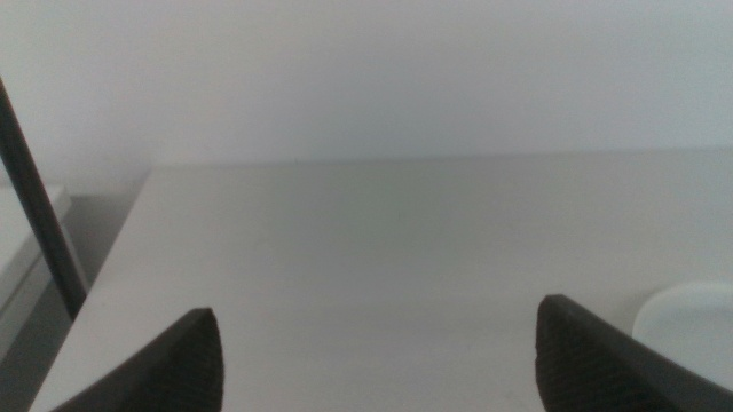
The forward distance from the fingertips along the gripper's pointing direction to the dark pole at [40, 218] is 29 cm.
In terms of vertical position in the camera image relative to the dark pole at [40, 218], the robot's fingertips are further down.
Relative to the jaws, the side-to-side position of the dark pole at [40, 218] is 26 cm to the left.
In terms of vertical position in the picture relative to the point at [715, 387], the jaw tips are further up.
